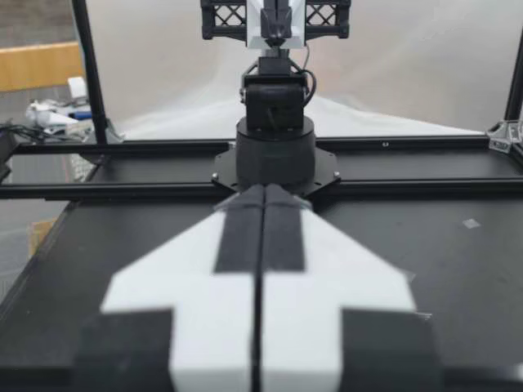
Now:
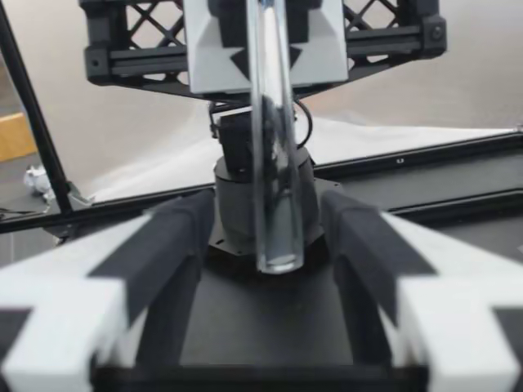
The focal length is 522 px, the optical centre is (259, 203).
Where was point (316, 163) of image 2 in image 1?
[318, 136]
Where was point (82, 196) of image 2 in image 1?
[116, 132]
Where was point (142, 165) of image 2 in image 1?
[169, 114]
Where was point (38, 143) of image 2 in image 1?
[88, 82]
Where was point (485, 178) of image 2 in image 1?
[450, 168]
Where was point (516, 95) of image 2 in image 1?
[490, 105]
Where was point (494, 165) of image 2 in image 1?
[460, 159]
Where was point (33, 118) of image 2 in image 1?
[88, 60]
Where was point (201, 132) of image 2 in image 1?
[222, 94]
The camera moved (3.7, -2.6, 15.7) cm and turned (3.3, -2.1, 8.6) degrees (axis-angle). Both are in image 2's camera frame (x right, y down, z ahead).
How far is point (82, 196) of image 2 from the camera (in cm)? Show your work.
In image 1: (116, 132)
Lens distortion: small
With the camera's turn undone = (116, 132) rotated by (-3.3, 2.1, -8.6) degrees = (130, 183)
Disparity in x = 130 - 82 = 48 px
Pixels from centre = 130 - 259 = -129 px
Depth = (focal length * move right - pixels from centre * move ahead) / disparity = (522 * 3.7 - (-129) * 15.7) / 48 = (1931.4 - (-2025.3)) / 48 = 3956.7 / 48 = 82.4 cm
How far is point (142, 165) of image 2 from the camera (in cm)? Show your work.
In image 1: (169, 114)
Lens distortion: small
With the camera's turn undone = (169, 114) rotated by (-3.3, 2.1, -8.6) degrees = (179, 158)
Disparity in x = 179 - 142 = 37 px
Pixels from centre = 179 - 259 = -80 px
Depth = (focal length * move right - pixels from centre * move ahead) / disparity = (522 * 3.7 - (-80) * 15.7) / 37 = (1931.4 - (-1256)) / 37 = 3187.4 / 37 = 86.1 cm
